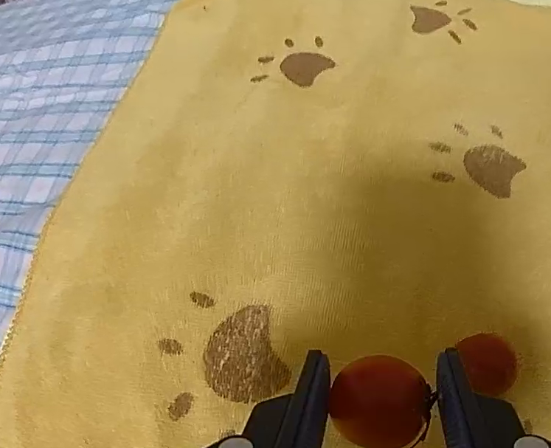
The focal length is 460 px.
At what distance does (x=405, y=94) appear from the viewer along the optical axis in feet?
0.946

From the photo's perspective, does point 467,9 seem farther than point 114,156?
Yes

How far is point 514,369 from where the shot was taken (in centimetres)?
15.1

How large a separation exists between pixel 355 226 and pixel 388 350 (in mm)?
66

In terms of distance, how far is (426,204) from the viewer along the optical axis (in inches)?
8.83

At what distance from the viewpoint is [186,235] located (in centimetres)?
22.5

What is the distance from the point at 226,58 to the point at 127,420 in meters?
0.263

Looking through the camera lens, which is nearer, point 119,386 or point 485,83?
point 119,386

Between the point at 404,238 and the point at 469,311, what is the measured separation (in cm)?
4.9

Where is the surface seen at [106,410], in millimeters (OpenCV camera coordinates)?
(-76, 76, 173)

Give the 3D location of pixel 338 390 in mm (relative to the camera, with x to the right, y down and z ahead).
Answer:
(15, 43, 112)

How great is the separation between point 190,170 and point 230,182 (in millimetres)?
28

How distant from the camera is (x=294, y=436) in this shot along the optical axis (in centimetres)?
8.3

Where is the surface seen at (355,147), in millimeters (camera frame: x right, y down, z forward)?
(45, -44, 257)

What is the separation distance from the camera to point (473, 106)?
0.276 metres

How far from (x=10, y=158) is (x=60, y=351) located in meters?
0.190

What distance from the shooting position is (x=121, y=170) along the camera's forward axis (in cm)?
26.8

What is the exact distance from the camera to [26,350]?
19.5 centimetres

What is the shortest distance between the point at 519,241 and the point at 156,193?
195mm

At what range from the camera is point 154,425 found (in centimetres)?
16.8

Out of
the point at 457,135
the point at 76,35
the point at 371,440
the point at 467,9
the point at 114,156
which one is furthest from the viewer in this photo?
the point at 76,35

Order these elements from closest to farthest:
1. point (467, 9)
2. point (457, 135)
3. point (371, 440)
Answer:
point (371, 440)
point (457, 135)
point (467, 9)

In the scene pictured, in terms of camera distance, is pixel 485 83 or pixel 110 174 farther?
pixel 485 83
